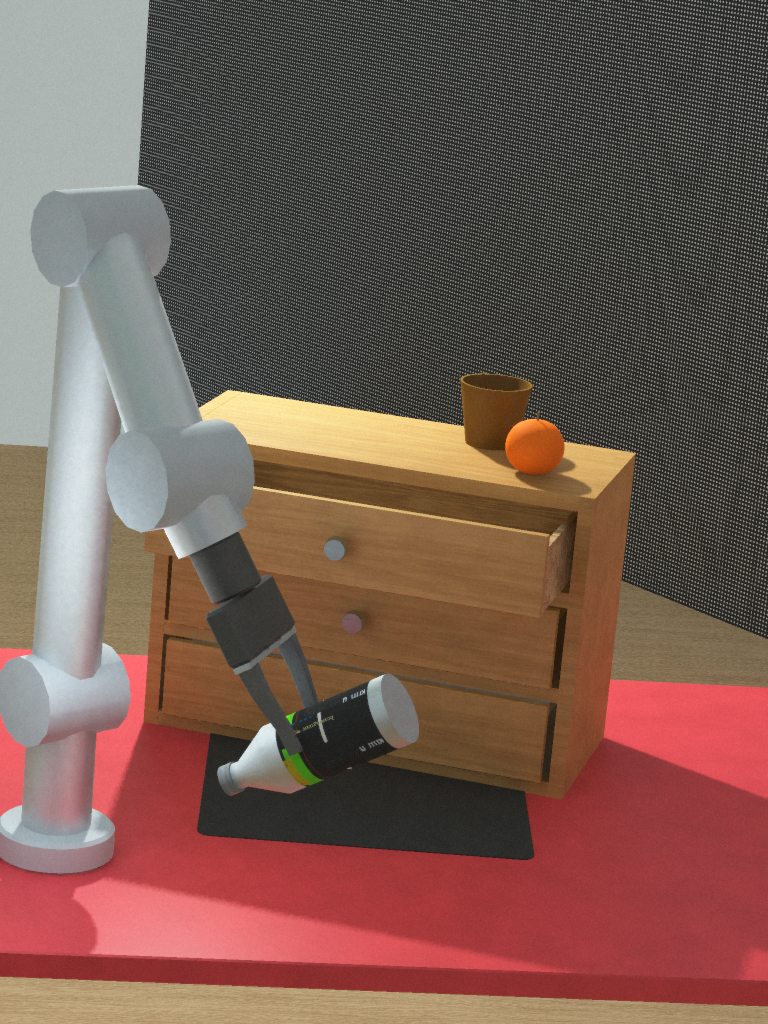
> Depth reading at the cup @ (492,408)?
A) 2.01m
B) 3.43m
B
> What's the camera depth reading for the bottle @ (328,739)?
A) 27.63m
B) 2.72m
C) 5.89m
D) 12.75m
B
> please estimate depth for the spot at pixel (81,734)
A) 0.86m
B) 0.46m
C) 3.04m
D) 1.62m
C
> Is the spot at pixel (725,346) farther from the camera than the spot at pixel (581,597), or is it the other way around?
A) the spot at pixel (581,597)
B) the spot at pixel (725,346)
B
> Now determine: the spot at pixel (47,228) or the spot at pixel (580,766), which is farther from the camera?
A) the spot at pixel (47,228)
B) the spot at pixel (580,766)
B
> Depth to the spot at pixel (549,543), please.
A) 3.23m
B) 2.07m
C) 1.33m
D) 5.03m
A
